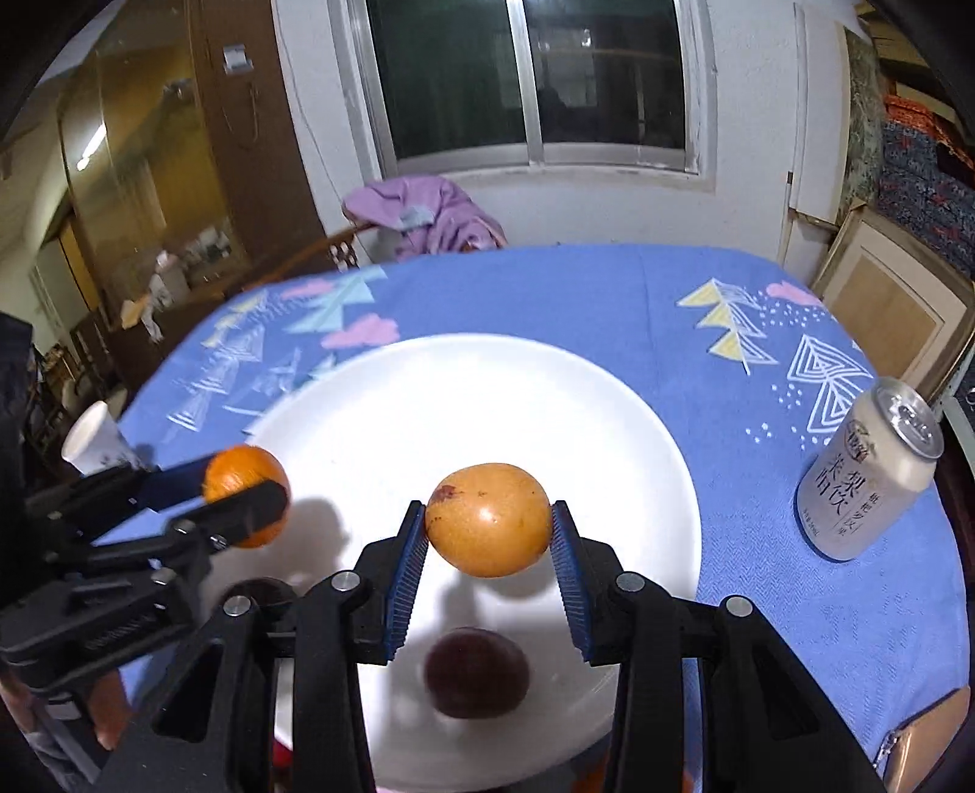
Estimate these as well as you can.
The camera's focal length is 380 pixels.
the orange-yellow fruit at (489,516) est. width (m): 0.038
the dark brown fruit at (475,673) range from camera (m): 0.104
